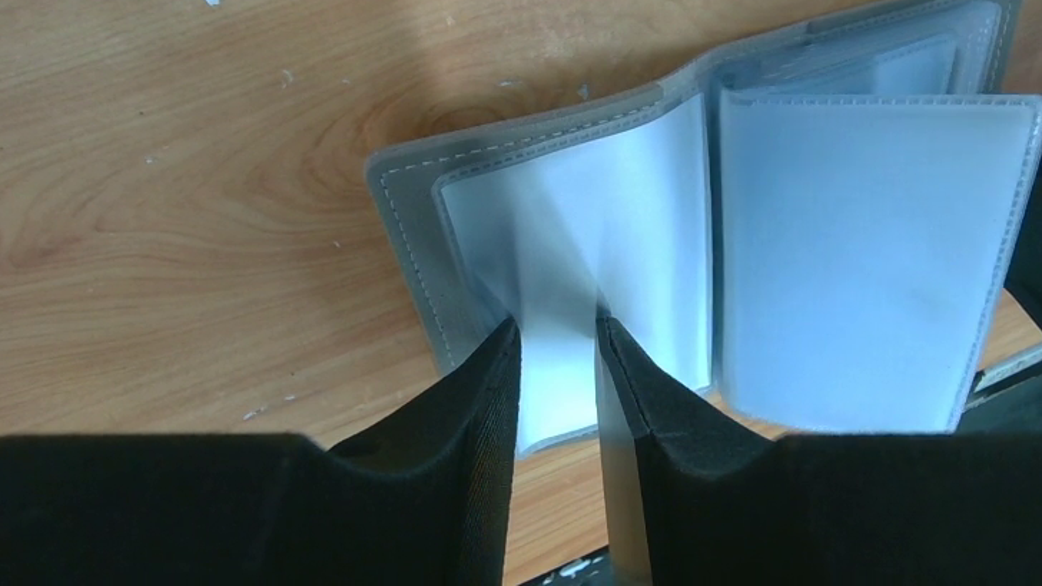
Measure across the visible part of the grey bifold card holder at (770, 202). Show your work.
Actual size ~ 13.2 cm
Edge pixels: (431, 342), (1029, 185)
Apparent size = sqrt((1029 - 431)**2 + (342 - 185)**2) = 618 px
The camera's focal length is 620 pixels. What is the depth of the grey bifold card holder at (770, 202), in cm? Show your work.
Distance from the camera = focal length * actual size / apparent size = 620 * 13.2 / 618 = 13.2 cm
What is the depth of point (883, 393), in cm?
15.7
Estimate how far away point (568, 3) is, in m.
0.118
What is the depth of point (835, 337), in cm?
15.4
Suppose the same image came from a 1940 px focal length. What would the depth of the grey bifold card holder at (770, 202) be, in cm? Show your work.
Distance from the camera = focal length * actual size / apparent size = 1940 * 13.2 / 618 = 41.4 cm
